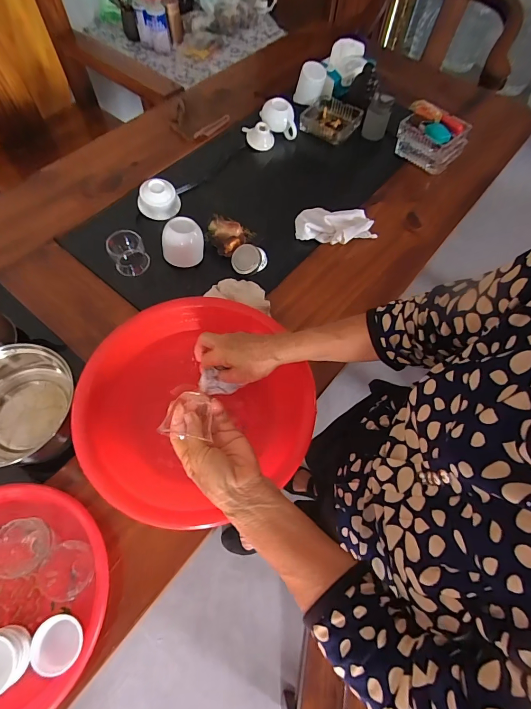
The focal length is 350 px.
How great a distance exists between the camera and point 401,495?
1.032ft

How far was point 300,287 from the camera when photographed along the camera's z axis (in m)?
0.66

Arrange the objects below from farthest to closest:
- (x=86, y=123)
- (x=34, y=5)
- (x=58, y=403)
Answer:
(x=86, y=123)
(x=34, y=5)
(x=58, y=403)

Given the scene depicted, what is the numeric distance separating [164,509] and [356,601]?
226 mm

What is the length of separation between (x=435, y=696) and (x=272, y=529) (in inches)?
6.01

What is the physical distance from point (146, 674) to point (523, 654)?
111.9cm

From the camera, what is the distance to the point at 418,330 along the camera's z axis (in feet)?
1.27

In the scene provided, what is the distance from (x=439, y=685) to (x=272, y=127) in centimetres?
98.3

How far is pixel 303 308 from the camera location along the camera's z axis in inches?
24.84

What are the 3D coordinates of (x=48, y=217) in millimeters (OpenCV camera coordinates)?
(-424, -267, 681)

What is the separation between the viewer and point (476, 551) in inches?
9.00

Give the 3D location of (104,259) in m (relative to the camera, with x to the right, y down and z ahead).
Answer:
(-0.299, -0.177, 0.648)

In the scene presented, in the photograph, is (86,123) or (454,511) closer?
(454,511)

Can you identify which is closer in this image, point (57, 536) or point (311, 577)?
point (311, 577)

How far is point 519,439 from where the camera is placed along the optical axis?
0.22 meters

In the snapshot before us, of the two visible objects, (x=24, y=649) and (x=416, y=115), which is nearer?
(x=24, y=649)

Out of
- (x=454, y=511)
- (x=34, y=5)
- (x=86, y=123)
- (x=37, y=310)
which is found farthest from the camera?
(x=86, y=123)

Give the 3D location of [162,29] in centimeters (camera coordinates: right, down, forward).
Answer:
(-35.1, -111.2, 119.3)

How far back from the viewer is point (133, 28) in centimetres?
124.3

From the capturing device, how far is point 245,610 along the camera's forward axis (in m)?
1.03

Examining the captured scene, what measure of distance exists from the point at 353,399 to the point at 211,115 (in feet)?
2.55

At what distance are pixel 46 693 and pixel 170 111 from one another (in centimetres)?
104.4

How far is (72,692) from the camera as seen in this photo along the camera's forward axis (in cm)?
38.0
